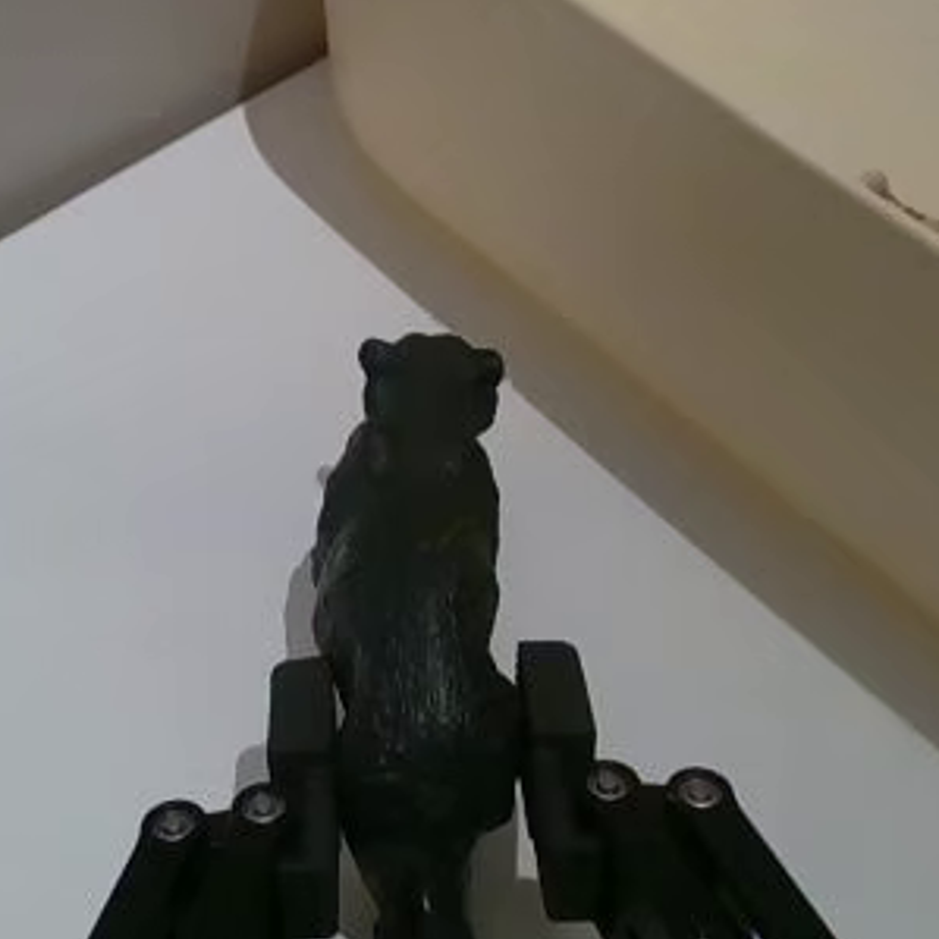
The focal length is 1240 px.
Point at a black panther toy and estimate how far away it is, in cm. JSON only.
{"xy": [416, 573], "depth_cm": 16.4}
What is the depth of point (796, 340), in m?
0.18
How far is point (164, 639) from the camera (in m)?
0.20
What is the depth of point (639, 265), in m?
0.20
